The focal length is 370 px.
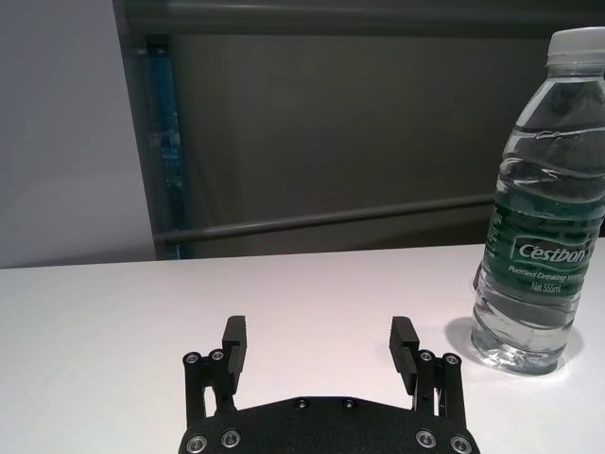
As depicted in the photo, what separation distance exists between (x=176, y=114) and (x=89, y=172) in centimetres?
38.2

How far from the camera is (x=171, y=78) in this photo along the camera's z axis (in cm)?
74.4

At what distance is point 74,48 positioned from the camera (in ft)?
1.25

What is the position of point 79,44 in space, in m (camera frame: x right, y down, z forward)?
(-0.227, -0.188, 0.380)

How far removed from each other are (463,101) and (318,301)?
0.75 m

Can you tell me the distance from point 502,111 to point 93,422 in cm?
103.3

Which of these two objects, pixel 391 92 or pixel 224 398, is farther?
pixel 391 92

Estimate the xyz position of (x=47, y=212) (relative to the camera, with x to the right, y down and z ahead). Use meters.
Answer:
(-0.298, -0.017, 0.435)

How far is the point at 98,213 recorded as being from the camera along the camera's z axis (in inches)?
17.58

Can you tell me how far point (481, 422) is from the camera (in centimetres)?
23.0

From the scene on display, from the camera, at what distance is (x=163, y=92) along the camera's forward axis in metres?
0.75

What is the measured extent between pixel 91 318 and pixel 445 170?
868mm

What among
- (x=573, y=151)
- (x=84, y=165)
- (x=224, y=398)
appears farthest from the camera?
(x=84, y=165)

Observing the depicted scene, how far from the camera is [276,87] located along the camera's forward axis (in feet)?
2.59

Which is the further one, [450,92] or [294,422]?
[450,92]

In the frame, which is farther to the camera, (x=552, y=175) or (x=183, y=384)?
(x=183, y=384)

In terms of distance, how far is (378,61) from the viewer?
0.82 metres

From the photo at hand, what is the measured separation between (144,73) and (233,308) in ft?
1.66

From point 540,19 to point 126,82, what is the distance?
2.619ft

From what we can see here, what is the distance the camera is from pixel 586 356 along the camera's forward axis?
0.28 m

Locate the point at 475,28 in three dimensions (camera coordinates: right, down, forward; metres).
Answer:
(0.338, -0.378, 0.702)

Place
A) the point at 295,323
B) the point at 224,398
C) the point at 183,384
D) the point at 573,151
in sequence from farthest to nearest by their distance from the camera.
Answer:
the point at 295,323 > the point at 183,384 > the point at 573,151 > the point at 224,398

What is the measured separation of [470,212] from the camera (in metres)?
1.02
